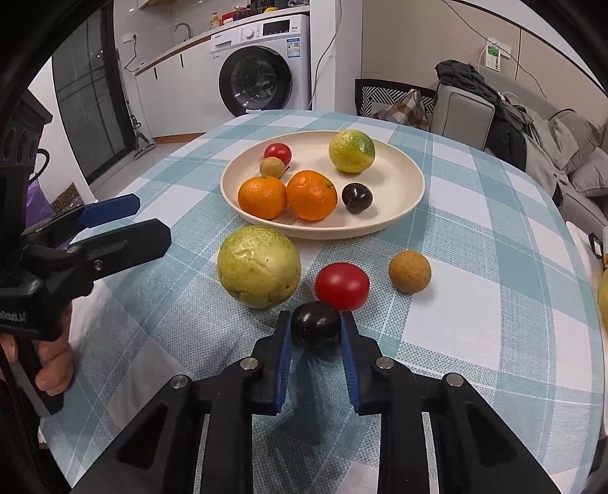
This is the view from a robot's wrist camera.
(1) Does the camera see pixel (296,415) from a shorter distance than pixel (164,111)? (Y/N)
Solution: Y
(2) Is it pixel (338,68) or pixel (359,260) that's farther from the camera?
Solution: Pixel (338,68)
(3) Say which is nearer to the lens: pixel (177,320) or pixel (407,449).
Solution: Pixel (407,449)
(4) Need depth of pixel (482,207) from the camera. Round it.
Solution: 0.21 metres
(5) Not the pixel distance, the real one: how far is pixel (407,449) from pixel (482,207)? Round it.
Solution: 0.27 metres
